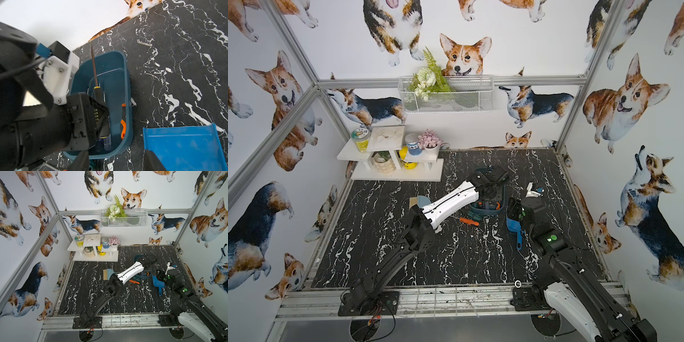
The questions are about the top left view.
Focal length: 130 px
What's the left-right separation from the fingertips to the blue dustpan at x=187, y=156, in millimetres? Answer in a sentence.
The side-to-side move that centers the gripper on the blue dustpan at x=187, y=156 is 124 millimeters right.
After a 100 millimeters push forward along its pointing axis, is the end effector still shy of the blue dustpan at x=187, y=156? Reply YES or NO.
NO
